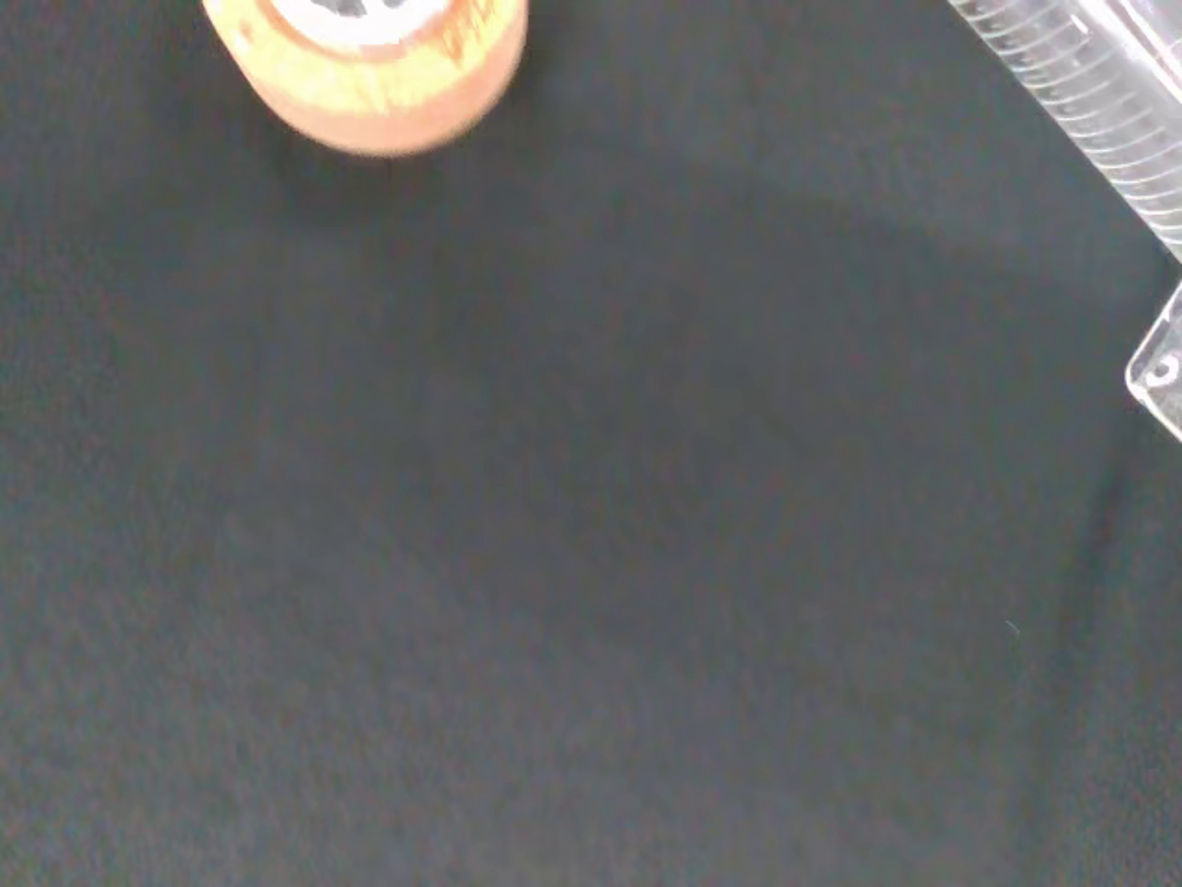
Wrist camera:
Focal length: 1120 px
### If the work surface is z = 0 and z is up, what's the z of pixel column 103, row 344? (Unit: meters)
0.000 metres

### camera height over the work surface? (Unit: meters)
0.298 metres

